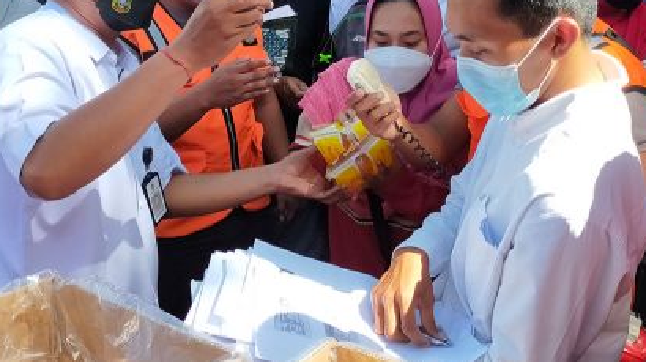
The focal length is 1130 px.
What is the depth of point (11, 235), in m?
1.47
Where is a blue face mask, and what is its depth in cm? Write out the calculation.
Location: (501, 82)
Opposite edges: (460, 85), (550, 73)
Span in pixels = sqrt((550 - 460)**2 + (85 - 73)**2) = 91 px
Physical span ~ 10.7 cm
Distance = focal length * physical span / span in pixels = 1130 * 10.7 / 91 = 132.9 cm
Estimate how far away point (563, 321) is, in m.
1.20
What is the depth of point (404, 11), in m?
1.91
